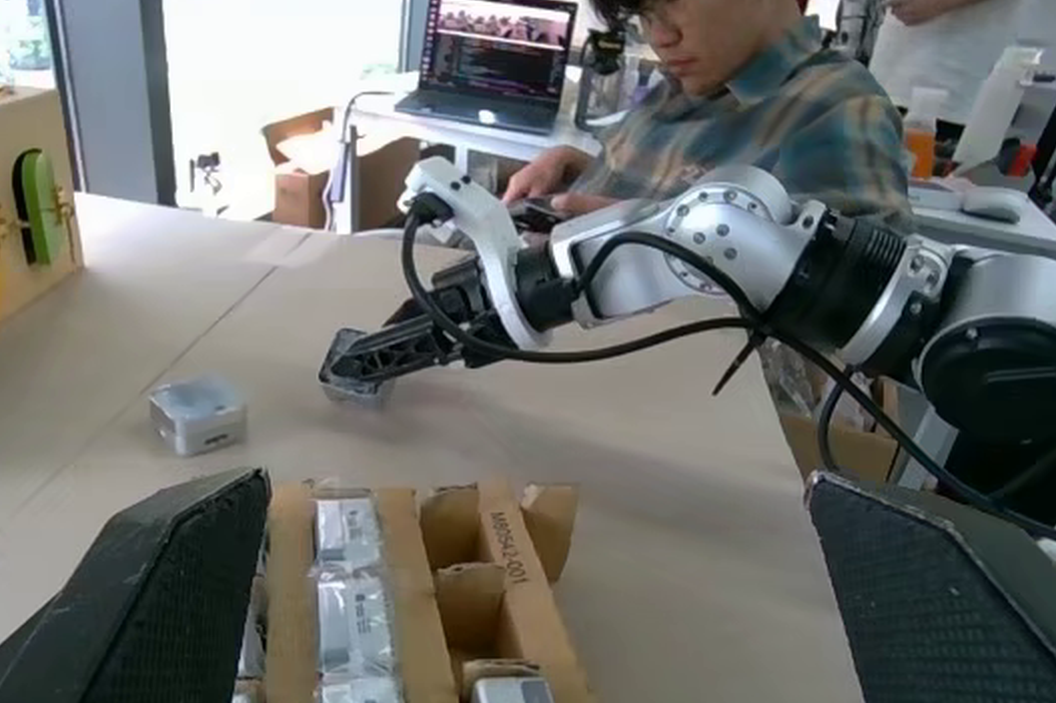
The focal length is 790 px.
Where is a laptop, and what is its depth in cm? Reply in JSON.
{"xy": [495, 47], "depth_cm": 144.7}
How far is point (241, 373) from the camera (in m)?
0.477
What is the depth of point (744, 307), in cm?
36.6
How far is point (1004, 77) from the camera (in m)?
1.415
